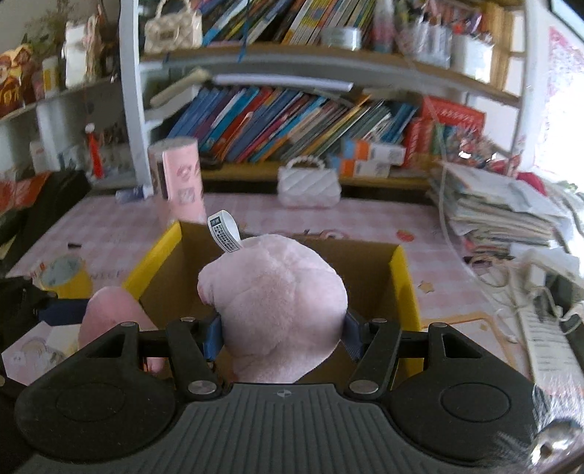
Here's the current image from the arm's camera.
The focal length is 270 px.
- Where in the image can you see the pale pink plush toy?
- (281, 307)
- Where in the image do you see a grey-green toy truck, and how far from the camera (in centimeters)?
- not in view
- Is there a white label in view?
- yes
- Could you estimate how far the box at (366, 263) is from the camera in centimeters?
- 27.4 cm
